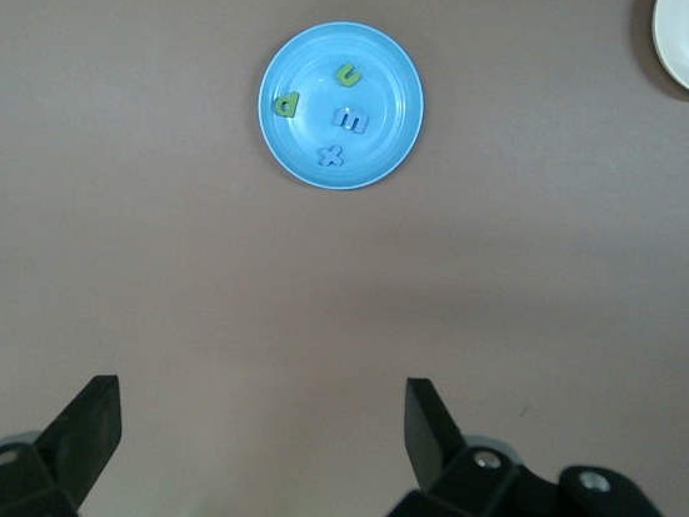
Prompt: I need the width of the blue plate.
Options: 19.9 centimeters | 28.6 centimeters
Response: 19.9 centimeters

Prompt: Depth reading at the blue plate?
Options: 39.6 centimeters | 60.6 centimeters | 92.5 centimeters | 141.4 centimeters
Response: 60.6 centimeters

